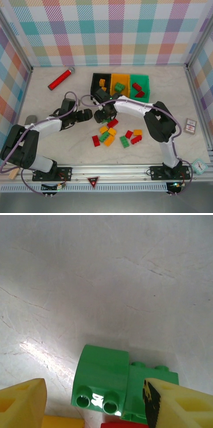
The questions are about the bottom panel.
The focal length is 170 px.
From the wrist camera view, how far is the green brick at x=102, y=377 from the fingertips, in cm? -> 1.4 centimeters
